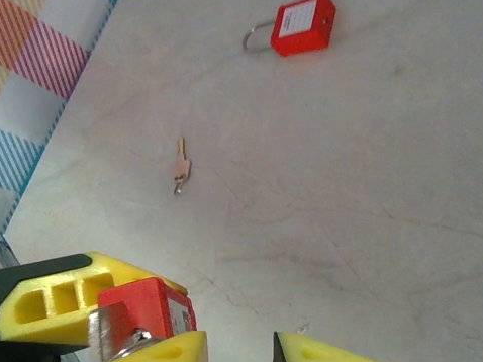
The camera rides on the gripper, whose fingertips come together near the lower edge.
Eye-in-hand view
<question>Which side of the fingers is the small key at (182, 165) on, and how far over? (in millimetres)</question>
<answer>From here, 54 millimetres to the left.</answer>
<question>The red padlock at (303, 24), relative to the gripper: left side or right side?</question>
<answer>Right for the red padlock at (303, 24).</answer>
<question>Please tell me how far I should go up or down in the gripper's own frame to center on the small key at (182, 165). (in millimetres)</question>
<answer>The up/down move of the end effector in its own frame that lines it up with the small key at (182, 165) is 66 millimetres down.</answer>
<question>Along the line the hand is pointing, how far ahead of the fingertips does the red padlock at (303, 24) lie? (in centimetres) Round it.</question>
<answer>Roughly 27 centimetres ahead of the tips.</answer>
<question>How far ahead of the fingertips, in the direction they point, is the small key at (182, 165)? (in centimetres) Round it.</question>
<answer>It's 29 centimetres.</answer>
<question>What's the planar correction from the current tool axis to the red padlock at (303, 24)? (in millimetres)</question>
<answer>Move the gripper 52 millimetres to the right and 61 millimetres up.</answer>
